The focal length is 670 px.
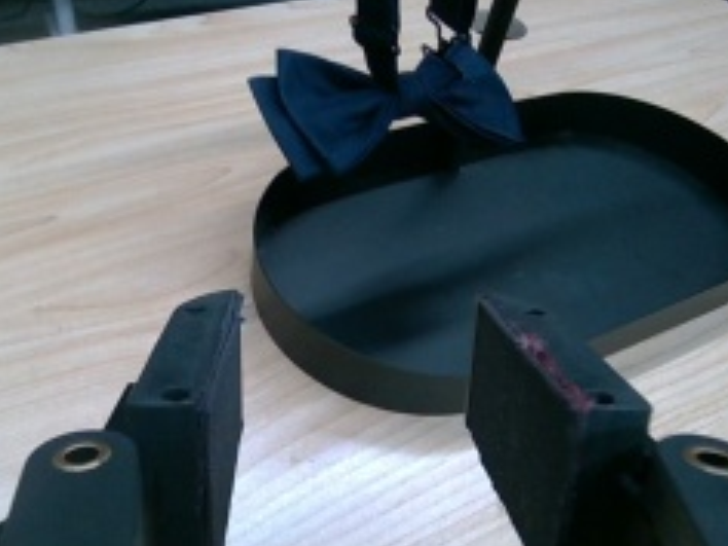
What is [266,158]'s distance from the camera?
38.6 centimetres

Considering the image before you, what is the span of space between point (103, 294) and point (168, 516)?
0.244 m

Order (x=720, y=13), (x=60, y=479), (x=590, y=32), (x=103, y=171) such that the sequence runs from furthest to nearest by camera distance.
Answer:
(x=720, y=13) > (x=590, y=32) > (x=103, y=171) > (x=60, y=479)

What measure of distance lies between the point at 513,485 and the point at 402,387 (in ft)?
0.585

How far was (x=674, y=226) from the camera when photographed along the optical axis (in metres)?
0.398

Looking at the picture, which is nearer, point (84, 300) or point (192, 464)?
point (192, 464)

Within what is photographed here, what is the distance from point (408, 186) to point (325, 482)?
18.6 cm

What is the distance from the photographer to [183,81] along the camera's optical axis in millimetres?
426

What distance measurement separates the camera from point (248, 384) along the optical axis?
0.278m

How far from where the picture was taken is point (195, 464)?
73 mm

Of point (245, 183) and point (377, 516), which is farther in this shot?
point (245, 183)

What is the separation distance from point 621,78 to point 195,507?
51.5 centimetres

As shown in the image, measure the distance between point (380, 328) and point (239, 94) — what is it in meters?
0.202

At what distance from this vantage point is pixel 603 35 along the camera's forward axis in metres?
0.563

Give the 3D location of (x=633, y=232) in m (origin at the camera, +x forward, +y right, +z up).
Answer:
(0.387, 0.147, 0.021)

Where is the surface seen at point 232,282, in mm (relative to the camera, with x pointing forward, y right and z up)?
(315, -63, -5)

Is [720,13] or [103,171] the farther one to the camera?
[720,13]

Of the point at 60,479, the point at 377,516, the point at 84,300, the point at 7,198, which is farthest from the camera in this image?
the point at 7,198

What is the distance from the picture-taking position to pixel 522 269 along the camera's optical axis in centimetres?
35.1

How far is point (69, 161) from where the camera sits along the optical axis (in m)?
0.354

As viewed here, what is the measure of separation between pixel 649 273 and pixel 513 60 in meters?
0.216

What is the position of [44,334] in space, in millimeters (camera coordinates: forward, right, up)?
(275, -138, -27)

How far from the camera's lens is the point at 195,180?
361 mm
